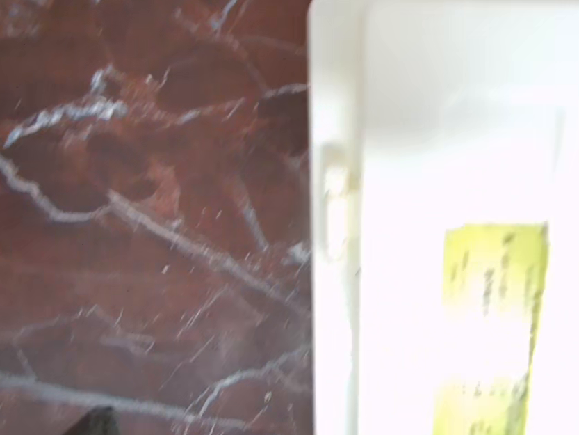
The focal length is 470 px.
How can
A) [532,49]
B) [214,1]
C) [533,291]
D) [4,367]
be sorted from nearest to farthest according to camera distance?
1. [532,49]
2. [533,291]
3. [214,1]
4. [4,367]

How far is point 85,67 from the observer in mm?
211

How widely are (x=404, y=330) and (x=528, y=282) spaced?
3.9 cm

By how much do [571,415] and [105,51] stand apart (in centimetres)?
22.3

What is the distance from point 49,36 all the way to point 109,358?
0.147 meters

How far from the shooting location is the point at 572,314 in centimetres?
13.8

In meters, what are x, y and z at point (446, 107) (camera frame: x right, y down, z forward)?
(0.041, -0.027, 0.115)

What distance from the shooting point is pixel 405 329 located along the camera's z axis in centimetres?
14.1

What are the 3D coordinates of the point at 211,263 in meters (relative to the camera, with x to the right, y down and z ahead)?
(-0.036, 0.020, 0.238)

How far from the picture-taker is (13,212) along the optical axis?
0.236 m

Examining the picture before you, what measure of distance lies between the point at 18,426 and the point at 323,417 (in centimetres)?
18.8

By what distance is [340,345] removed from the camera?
0.502 feet

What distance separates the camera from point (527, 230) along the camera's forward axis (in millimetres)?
126

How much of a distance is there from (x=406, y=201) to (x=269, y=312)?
0.444 feet

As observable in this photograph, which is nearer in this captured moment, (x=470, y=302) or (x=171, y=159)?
(x=470, y=302)

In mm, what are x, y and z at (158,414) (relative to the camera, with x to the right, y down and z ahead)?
(-66, 95, 269)

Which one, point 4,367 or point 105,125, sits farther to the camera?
point 4,367

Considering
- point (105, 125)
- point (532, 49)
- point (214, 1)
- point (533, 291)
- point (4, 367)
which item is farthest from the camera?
point (4, 367)

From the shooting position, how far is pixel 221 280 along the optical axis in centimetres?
24.1

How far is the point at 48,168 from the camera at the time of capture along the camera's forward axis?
0.228 meters

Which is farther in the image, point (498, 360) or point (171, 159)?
point (171, 159)

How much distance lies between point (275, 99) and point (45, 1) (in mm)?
102

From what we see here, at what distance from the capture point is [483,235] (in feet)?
0.419
